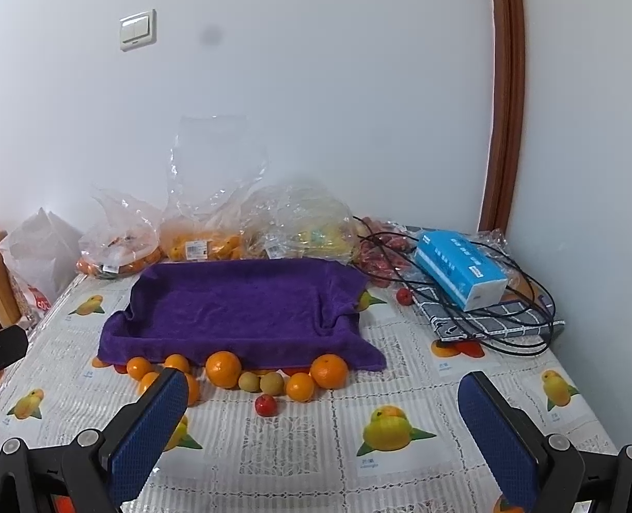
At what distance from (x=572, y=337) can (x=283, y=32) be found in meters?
0.79

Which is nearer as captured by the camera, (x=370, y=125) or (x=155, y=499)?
(x=155, y=499)

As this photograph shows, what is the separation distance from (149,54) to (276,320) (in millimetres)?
617

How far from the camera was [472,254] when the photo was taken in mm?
478

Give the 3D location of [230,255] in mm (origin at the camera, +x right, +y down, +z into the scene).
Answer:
(-165, -4, 598)

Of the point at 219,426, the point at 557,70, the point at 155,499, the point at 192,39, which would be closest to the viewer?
the point at 155,499

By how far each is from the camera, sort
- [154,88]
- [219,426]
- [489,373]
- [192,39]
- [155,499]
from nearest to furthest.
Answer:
[155,499], [219,426], [489,373], [192,39], [154,88]

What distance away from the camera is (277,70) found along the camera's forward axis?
22.22 inches

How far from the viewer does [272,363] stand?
374mm

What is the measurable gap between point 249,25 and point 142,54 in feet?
0.79

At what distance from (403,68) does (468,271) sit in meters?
0.44

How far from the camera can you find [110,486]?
0.05 m

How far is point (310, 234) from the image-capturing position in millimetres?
530

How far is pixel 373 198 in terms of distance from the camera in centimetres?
69.6

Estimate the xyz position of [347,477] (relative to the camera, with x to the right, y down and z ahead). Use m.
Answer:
(0.028, 0.204, 0.243)

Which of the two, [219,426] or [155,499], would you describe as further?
[219,426]

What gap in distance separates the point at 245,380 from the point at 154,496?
17.1 cm

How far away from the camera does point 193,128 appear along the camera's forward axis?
0.47 m

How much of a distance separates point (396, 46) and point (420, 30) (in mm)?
68

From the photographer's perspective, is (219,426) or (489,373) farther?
(489,373)

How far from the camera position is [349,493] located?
229mm

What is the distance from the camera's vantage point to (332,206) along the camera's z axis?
1.732ft

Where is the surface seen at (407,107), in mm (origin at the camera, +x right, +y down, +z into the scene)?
(190, -319, 602)
